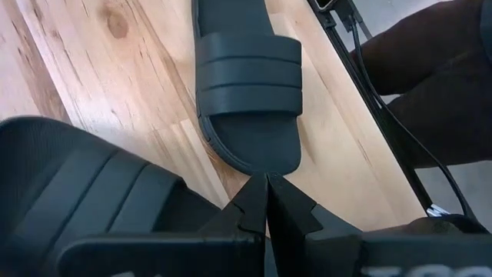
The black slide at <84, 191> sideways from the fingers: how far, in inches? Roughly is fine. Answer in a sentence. The side offset from the fingertips to the black slide at <84, 191> works out to 4in left.
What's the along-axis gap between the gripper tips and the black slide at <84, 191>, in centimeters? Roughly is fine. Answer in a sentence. In the gripper's forward direction, the gap from the tips to the black slide at <84, 191> measures 3cm.
